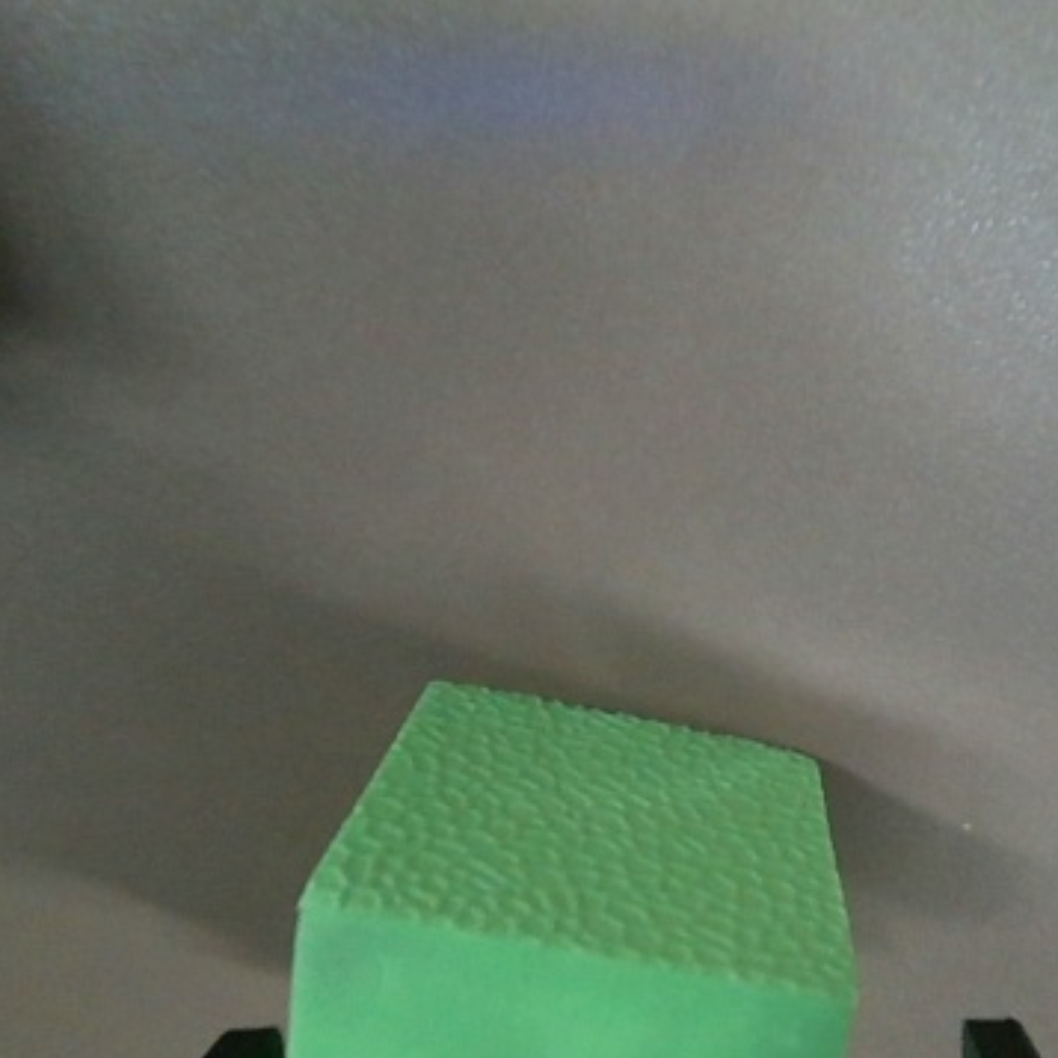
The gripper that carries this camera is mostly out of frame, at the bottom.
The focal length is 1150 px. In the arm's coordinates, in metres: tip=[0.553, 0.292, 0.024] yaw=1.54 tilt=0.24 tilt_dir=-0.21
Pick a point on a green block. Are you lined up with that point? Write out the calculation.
Green block: pixel (573, 958)
Where the gripper would land: (628, 1038)
Gap right in the picture: about -0.001 m
Gap up in the picture: about 0.037 m
Picture right, in the arm's axes = (cos(yaw), sin(yaw)) = (cos(1.54), sin(1.54)) = (0.031, 1.000)
Picture up, in the arm's axes = (-sin(yaw), cos(yaw)) = (-1.000, 0.031)
Move = gap right * picture right + gap up * picture up = -0.001 * (0.031, 1.000) + 0.037 * (-1.000, 0.031) = (-0.037, 0.000) m
Target = tip + move = (0.553, 0.292) + (-0.037, 0.000) = (0.516, 0.292) m
Distance to move = sqrt((-0.037)^2 + 0.000^2) = 0.037 m
Lined up (within 0.02 m)? 0.037 >= 0.02, so no
